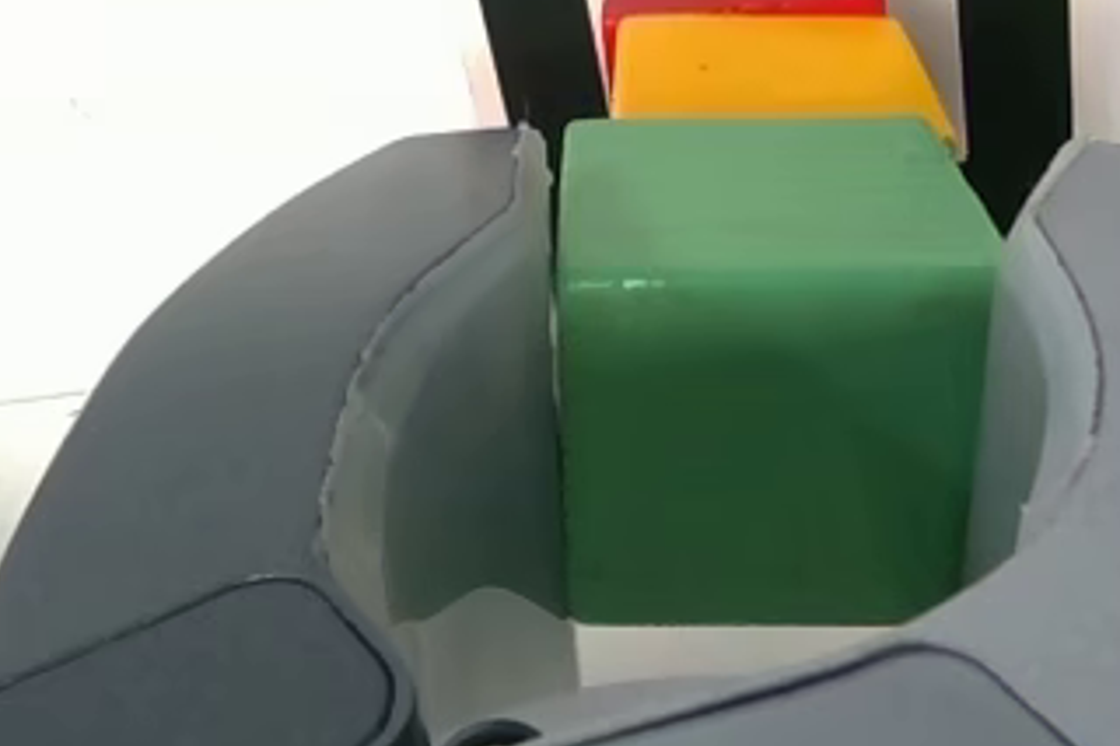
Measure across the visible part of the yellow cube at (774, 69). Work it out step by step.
Actual size ≈ 3.9 cm
Opposite edges: (622, 58), (929, 81)
Size in pixels = sqrt((929 - 622)^2 + (81 - 58)^2) = 308 px
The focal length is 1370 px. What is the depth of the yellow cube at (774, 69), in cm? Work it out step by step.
Depth = focal length * actual size / size in pixels = 1370 * 3.9 / 308 = 17.3 cm
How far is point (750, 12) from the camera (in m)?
0.191
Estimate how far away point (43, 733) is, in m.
0.069
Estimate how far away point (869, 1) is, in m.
0.189
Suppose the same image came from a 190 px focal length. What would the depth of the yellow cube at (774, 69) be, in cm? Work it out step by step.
Depth = focal length * actual size / size in pixels = 190 * 3.9 / 308 = 2.4 cm
